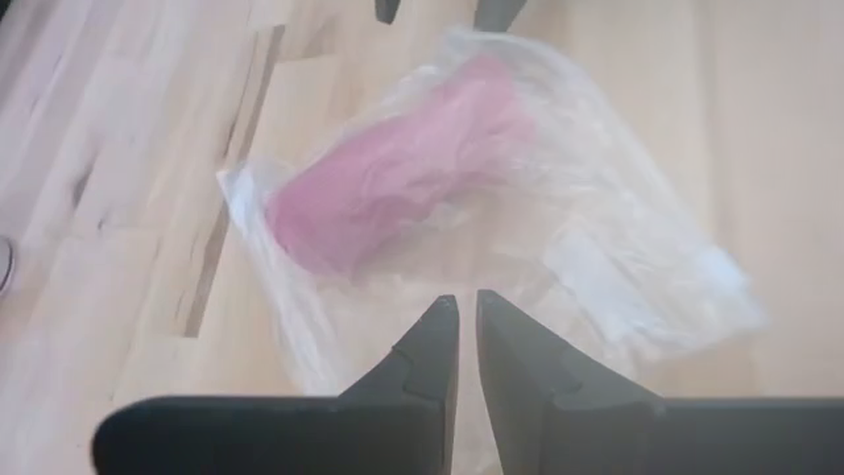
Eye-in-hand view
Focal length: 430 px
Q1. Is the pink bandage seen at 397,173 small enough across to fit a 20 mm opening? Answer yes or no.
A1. no

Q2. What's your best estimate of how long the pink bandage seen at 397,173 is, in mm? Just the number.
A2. 118

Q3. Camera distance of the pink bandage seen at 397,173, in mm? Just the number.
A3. 175

